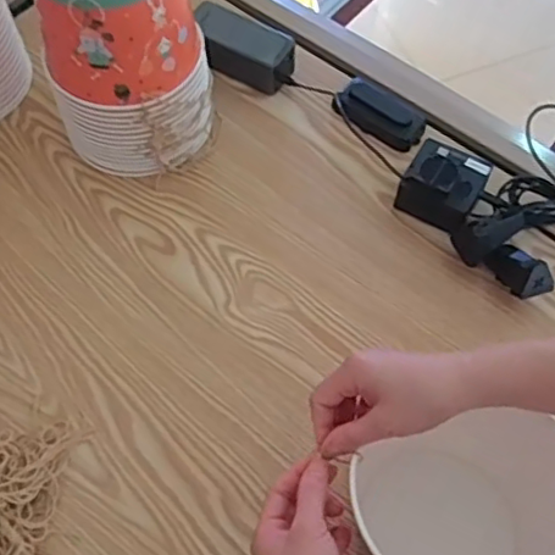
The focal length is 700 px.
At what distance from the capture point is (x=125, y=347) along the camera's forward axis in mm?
669

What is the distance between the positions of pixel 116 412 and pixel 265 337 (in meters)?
0.157

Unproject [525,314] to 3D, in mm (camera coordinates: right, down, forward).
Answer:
(244, 37, 695)

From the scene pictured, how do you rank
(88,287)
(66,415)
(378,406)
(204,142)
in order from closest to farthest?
(378,406) → (66,415) → (88,287) → (204,142)

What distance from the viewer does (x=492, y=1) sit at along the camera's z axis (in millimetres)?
2099

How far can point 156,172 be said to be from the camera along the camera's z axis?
764mm

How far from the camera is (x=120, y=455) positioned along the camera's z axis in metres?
0.621

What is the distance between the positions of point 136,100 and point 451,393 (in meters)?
0.410

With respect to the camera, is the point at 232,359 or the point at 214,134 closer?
the point at 232,359

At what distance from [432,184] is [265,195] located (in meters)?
0.178

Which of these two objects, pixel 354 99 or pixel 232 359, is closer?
pixel 232 359

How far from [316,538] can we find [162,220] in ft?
1.306

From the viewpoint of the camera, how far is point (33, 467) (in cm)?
58.2

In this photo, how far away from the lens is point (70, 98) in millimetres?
689

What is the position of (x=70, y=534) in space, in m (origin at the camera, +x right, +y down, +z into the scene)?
(-0.176, 0.218, 0.584)

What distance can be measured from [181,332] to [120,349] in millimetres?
60

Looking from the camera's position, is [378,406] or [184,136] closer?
[378,406]

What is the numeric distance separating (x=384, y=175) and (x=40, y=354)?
1.334 feet

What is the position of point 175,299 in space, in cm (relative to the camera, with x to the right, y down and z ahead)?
(-10.3, 2.2, 69.6)

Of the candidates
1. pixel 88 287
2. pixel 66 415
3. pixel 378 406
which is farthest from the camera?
pixel 88 287

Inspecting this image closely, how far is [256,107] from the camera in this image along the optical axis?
32.31 inches

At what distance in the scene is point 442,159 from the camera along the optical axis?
71.9cm

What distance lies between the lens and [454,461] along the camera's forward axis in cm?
62.5
